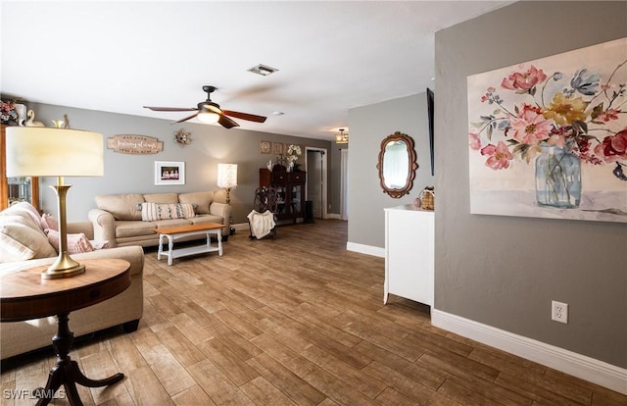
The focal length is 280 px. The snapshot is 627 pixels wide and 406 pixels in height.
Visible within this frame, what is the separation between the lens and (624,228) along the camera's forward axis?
61.2 inches

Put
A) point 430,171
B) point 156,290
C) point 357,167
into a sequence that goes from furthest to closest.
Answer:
point 357,167
point 430,171
point 156,290

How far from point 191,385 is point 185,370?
17cm

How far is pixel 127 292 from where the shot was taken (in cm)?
219

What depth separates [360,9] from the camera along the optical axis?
1.99 m

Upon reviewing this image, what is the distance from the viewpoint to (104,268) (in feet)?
5.27

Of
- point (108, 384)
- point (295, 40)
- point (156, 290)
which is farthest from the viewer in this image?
point (156, 290)

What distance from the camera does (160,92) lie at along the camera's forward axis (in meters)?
3.87

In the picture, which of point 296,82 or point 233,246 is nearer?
point 296,82

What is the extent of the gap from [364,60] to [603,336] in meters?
2.77

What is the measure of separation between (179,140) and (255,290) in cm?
401

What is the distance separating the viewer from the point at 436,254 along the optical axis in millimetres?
2332

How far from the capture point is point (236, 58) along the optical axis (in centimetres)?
277

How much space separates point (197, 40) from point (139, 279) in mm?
2046

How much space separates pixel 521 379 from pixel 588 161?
1.33m

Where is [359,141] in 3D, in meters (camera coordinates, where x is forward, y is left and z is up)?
(4.72, -0.76, 1.02)

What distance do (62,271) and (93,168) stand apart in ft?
1.82

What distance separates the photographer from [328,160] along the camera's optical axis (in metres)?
8.63

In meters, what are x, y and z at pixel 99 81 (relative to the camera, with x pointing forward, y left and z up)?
(3.43, 2.60, 1.47)

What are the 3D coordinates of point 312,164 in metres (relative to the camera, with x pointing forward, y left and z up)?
(8.59, 0.04, 1.18)

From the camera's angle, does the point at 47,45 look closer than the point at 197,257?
Yes

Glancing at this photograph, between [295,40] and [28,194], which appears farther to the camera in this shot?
[28,194]

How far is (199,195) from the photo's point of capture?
18.8 feet
